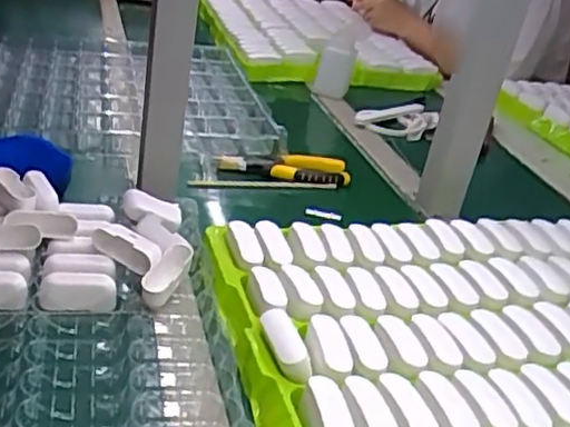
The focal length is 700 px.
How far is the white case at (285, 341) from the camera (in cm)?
54.4
